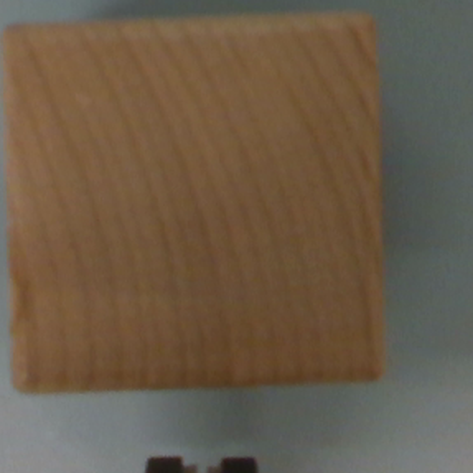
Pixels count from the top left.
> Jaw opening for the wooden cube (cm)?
About 4.3 cm.
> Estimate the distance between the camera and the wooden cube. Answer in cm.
About 11.5 cm.
